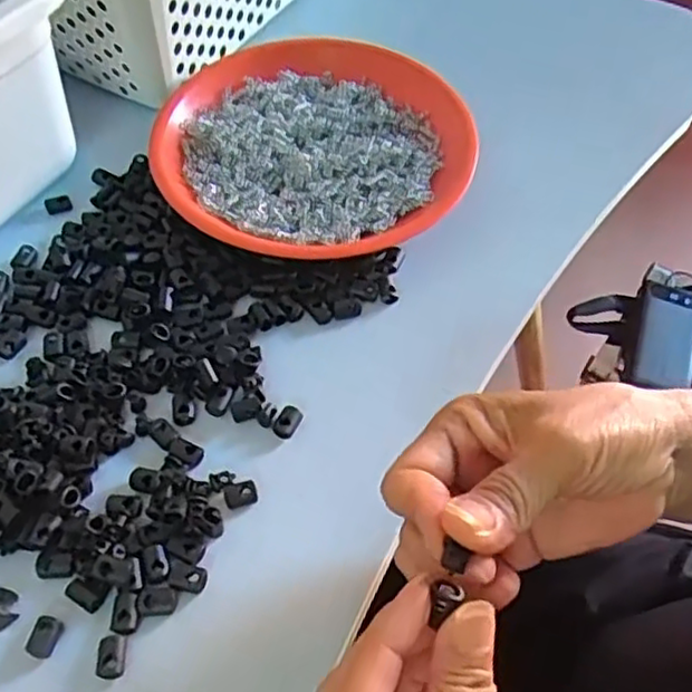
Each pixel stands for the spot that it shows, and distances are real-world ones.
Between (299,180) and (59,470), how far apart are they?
0.716 feet

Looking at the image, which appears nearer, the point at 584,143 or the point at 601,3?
the point at 601,3

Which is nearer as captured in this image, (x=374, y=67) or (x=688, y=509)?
(x=688, y=509)

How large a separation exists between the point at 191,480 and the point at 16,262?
17.5 centimetres

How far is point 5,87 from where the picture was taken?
1.303 feet

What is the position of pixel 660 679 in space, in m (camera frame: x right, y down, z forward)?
(0.151, 0.160, 0.350)

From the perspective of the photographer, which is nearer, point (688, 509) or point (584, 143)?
point (688, 509)

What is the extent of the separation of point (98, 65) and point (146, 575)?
1.105 feet

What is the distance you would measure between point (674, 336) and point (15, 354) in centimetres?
69.8

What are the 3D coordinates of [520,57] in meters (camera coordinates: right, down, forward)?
(0.161, -0.266, 0.672)

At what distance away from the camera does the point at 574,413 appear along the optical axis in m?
0.264

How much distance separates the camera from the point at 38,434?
13.40 inches

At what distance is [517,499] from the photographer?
24.7 cm

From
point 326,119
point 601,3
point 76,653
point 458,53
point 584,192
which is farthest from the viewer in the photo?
point 584,192

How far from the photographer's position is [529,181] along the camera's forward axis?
2.630ft

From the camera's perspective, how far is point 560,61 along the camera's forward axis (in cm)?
66.2

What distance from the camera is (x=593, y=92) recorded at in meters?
0.679

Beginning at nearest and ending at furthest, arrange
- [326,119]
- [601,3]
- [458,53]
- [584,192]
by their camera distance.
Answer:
[326,119] → [601,3] → [458,53] → [584,192]

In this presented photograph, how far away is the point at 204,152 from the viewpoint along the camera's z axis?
1.471ft

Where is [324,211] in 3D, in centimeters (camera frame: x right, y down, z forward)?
(-1.3, -7.9, 43.0)

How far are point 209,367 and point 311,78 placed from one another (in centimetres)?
23.4

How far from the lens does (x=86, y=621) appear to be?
0.300m

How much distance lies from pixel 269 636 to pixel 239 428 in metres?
0.100
